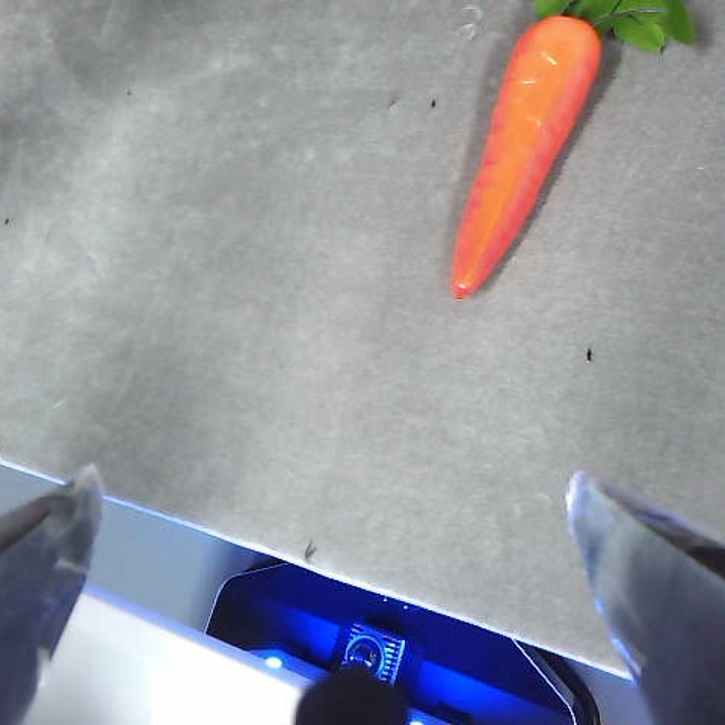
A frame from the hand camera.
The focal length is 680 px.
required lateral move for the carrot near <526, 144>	Right
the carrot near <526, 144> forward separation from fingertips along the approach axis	9 inches
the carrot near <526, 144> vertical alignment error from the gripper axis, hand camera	Up by 2 inches
